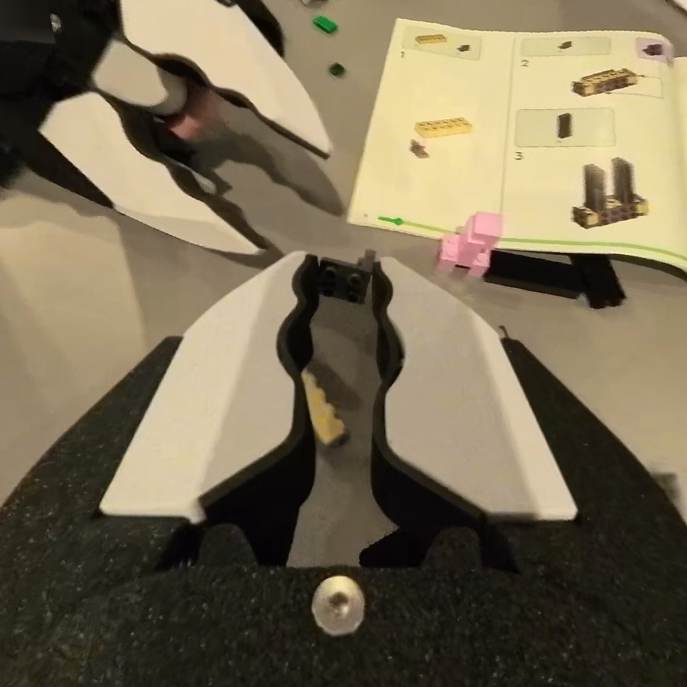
depth of the spot at 134,507
Report lengths in cm. Leave out the unit.
Answer:
6.6
depth of the spot at 328,369
Report lengths in cm. Leave out the unit.
Answer:
22.4
depth of the spot at 260,156
Report lengths in cm. Leave out the unit.
Answer:
26.3
